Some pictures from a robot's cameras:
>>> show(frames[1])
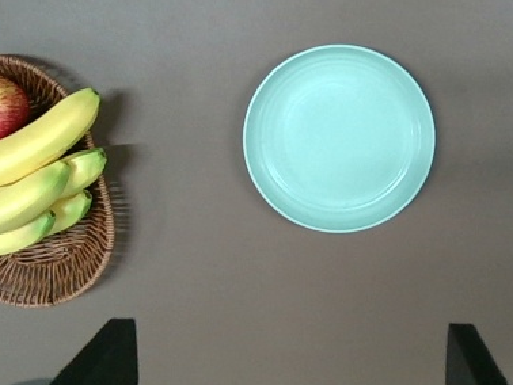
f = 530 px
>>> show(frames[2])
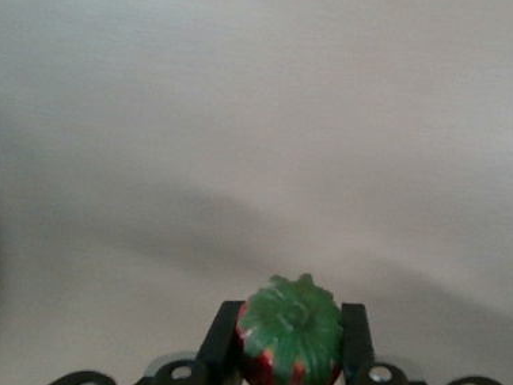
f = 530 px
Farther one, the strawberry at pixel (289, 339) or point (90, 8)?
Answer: point (90, 8)
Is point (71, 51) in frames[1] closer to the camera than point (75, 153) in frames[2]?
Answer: no
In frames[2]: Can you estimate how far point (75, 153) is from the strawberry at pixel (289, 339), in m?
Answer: 0.144 m
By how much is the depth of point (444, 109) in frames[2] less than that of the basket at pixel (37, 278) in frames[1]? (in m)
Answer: 0.430 m
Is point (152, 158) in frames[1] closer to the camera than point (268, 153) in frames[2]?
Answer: no
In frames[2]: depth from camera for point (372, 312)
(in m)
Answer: 0.225 m
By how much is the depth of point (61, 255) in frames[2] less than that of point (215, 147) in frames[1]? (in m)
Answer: 0.336 m
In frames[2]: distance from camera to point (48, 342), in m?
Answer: 0.253 m
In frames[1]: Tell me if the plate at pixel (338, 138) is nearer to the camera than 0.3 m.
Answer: no
